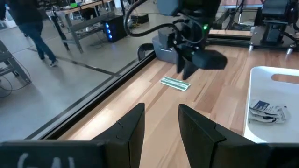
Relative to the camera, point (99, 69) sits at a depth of 8.4 feet.
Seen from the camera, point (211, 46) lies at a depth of 2.0 feet.
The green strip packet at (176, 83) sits 1.5 feet from the camera.
